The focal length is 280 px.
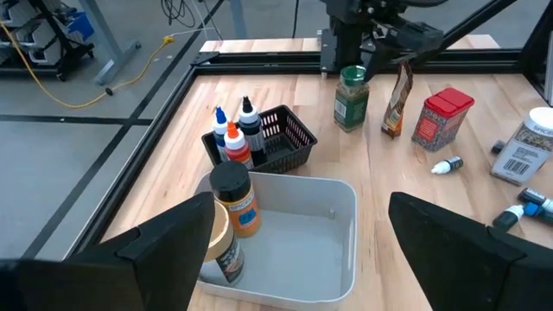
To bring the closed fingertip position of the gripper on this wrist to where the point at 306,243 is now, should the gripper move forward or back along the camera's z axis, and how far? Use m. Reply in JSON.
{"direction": "forward", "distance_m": 0.259}

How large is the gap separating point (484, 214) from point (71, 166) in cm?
205.8

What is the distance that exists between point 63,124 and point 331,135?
2.24 meters

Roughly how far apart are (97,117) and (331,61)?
2.02 metres

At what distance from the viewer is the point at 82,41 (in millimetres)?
2646

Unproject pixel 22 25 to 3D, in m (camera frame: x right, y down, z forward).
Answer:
(-1.946, -1.004, 2.103)

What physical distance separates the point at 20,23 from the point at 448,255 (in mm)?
3017

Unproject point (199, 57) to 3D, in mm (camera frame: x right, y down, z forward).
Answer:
(-202, -254, 705)

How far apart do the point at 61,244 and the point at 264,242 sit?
147.0 cm

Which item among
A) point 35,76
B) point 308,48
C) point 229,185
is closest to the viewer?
point 229,185

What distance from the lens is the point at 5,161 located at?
1781 mm

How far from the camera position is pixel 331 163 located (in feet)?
1.51

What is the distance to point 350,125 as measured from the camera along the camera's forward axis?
1.625 feet

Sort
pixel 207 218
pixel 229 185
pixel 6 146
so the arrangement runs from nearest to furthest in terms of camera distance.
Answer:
1. pixel 207 218
2. pixel 229 185
3. pixel 6 146

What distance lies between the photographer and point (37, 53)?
2266 mm

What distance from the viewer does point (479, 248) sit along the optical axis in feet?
0.21

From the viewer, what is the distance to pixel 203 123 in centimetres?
55.9

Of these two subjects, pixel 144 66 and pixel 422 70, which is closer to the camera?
pixel 422 70

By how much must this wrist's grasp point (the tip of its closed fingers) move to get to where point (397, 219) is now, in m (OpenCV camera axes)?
(0.033, 0.004, -0.008)

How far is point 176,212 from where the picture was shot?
8.5 cm

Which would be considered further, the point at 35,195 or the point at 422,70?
the point at 35,195

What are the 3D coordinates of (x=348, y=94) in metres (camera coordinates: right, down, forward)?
(0.112, -0.102, 0.450)

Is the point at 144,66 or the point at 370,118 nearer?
the point at 370,118

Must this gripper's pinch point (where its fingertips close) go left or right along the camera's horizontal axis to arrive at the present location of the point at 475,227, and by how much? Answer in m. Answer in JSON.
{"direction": "right", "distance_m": 0.042}

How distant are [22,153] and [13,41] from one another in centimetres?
93.4

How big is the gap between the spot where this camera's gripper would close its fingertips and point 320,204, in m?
0.28

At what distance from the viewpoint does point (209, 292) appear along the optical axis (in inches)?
12.82
